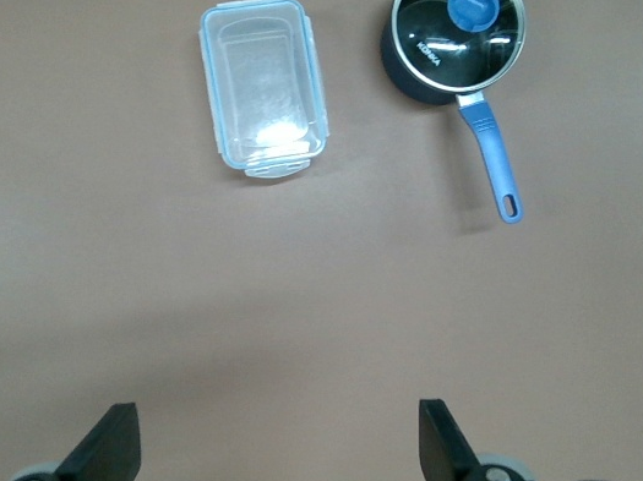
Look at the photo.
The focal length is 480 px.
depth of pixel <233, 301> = 0.656 m
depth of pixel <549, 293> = 0.694 m
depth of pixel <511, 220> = 0.601 m
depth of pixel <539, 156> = 0.684 m
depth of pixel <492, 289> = 0.687 m
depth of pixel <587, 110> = 0.687 m
